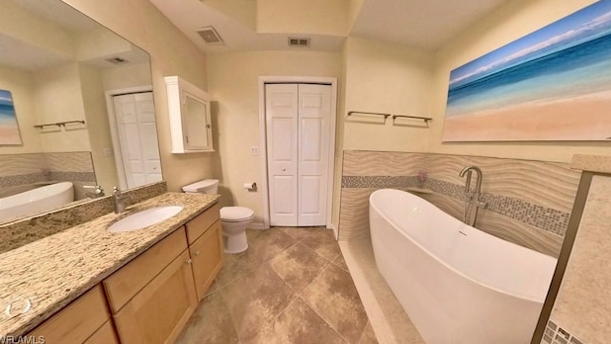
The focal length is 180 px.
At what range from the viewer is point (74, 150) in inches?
38.2

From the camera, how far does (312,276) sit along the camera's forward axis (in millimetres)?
1597

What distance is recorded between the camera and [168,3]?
1.40m

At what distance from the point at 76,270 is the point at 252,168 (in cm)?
173

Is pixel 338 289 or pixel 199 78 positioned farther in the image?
pixel 199 78

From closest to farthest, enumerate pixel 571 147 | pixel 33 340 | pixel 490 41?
pixel 33 340 → pixel 571 147 → pixel 490 41

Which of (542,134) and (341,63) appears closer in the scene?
(542,134)

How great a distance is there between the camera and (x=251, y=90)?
84.7 inches

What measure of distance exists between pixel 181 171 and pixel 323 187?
162 centimetres

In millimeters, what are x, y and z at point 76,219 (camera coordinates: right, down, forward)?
(-1269, 265, 963)

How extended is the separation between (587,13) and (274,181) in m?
2.58

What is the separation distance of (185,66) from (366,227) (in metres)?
2.65

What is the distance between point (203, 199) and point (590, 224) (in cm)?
171

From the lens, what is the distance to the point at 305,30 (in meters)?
1.80

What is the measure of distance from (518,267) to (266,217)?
2231 millimetres

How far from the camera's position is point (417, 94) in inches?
78.3

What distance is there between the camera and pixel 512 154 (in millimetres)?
1314

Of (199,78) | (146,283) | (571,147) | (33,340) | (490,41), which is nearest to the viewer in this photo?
(33,340)

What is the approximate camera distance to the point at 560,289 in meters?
0.38

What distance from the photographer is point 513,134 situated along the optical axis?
129 centimetres

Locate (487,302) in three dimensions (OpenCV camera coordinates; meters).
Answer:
(0.79, 0.57, 0.79)

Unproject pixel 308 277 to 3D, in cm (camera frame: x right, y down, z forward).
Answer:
(2, 94, 159)

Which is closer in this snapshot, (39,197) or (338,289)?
(39,197)
